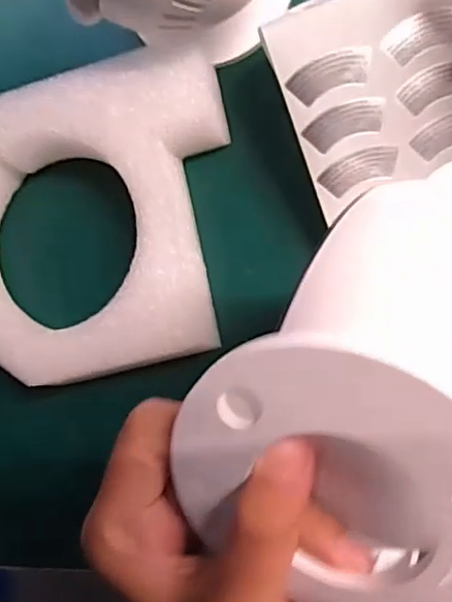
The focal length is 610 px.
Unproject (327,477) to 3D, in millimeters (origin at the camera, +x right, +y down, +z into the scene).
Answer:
(28, 49, 161)

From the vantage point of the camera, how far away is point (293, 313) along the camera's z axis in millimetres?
165

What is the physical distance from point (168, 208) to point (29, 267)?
11.3 centimetres

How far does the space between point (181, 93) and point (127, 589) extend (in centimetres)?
23.7

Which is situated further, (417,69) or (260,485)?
(417,69)

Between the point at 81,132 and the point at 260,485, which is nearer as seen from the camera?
the point at 260,485

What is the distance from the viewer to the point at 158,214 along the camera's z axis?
30.5 cm

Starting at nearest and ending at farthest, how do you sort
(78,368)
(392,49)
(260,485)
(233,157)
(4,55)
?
(260,485), (392,49), (78,368), (233,157), (4,55)

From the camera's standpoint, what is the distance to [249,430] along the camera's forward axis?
14.4 cm

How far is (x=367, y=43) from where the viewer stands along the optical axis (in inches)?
10.95

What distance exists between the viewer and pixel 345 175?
0.291 m

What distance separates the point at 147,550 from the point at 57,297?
244 mm

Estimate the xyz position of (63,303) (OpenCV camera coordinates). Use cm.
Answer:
(-10.0, 0.3, 39.0)

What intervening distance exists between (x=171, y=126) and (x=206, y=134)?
21 millimetres

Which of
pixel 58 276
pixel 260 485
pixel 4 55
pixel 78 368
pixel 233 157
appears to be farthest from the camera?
pixel 4 55

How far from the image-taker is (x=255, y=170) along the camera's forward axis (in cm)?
35.0

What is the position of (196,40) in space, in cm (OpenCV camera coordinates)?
(-1.4, -12.8, 32.7)

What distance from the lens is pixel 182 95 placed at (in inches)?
12.52

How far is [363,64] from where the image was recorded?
27.9cm

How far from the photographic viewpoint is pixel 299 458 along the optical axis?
0.150 metres

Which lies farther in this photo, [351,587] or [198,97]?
[198,97]
